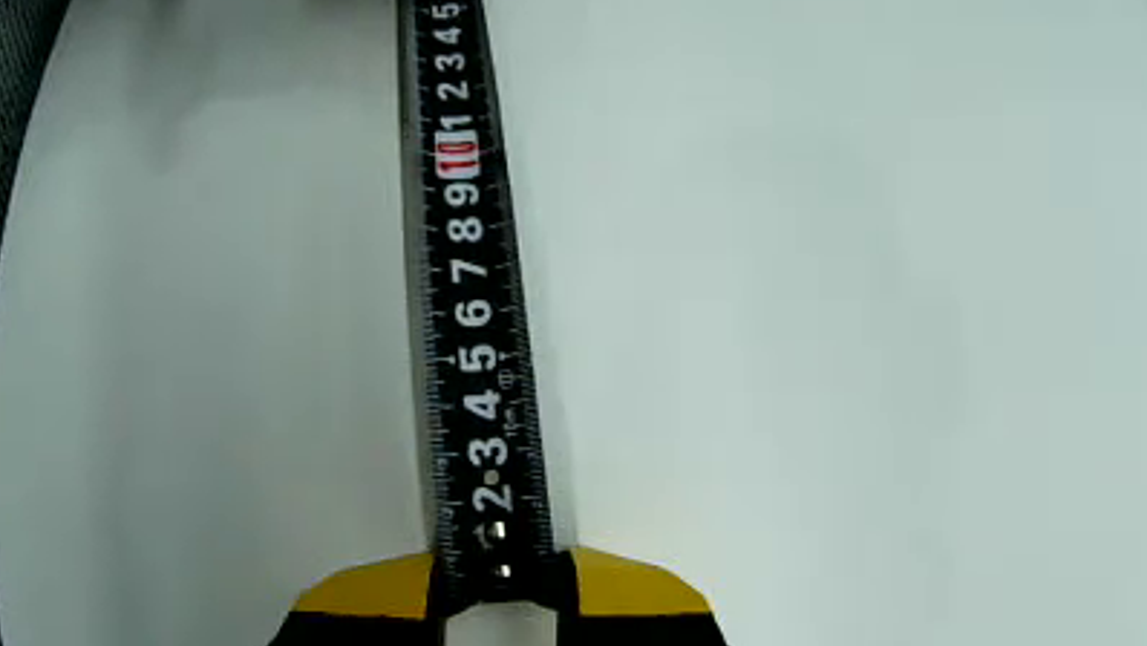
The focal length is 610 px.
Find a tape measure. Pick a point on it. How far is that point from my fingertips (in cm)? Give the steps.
Where the fingertips would meet: pixel (517, 525), depth ≈ 12.5 cm
Tape measure: pixel (479, 416), depth ≈ 11.3 cm
Forward = object depth − fingertip depth = 11.3 − 12.5 = -1.2 cm
Right of the fingertips ≈ -0.8 cm
Down from the fingertips ≈ -2.9 cm
Straight-line distance = √(forward² + right² + down²) = √((-1.2)² + (-0.8)² + (-2.9)²) = 3.2 cm
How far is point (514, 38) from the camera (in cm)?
16.7
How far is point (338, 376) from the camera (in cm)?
13.7
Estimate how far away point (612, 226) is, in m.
0.147
